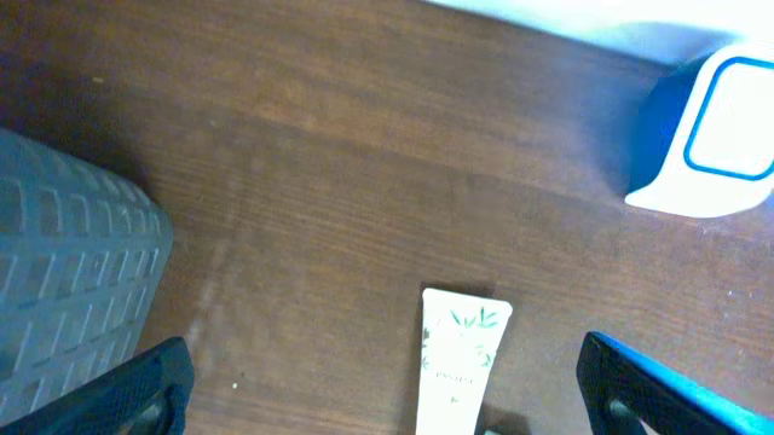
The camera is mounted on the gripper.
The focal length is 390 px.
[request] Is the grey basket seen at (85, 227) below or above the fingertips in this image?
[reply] above
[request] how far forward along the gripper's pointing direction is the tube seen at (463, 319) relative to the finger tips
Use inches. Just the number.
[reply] 7.6
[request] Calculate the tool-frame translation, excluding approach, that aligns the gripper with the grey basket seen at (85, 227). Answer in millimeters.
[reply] left by 167; down by 27
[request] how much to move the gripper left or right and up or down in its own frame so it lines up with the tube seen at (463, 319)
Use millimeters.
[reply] right by 64; down by 153
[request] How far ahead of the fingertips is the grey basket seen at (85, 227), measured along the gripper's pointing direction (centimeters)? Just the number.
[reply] 11.9
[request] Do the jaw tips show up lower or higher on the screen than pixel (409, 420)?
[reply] higher
